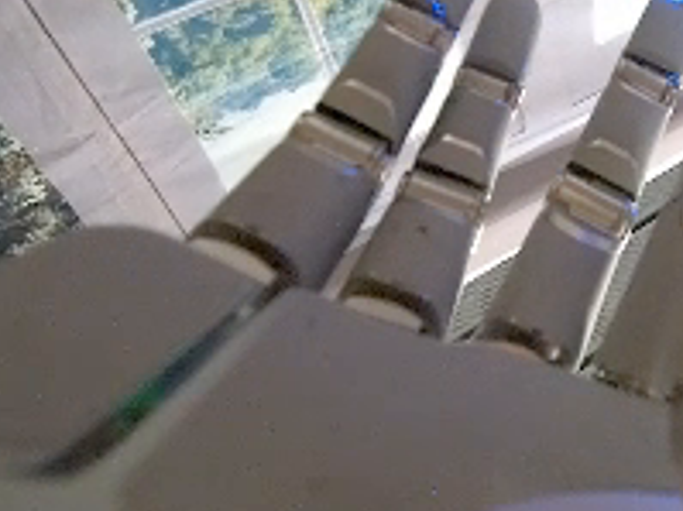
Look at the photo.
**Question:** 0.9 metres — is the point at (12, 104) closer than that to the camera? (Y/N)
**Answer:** Y

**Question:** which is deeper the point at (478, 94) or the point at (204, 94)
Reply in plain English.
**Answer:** Of the point at (478, 94) and the point at (204, 94), the camera is farther from the point at (204, 94).

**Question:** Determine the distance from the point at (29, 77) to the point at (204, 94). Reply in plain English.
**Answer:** Measured in 3D, the distance from the point at (29, 77) to the point at (204, 94) is 0.108 metres.

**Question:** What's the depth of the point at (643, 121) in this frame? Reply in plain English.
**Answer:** The distance between the camera and the point at (643, 121) comes out to 0.131 metres.

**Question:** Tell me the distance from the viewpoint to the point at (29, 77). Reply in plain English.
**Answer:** The depth at the point at (29, 77) is 0.615 metres.

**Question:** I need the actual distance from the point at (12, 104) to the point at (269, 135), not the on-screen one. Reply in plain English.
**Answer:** Taking depth into account, the point at (12, 104) and the point at (269, 135) are 0.173 metres apart.

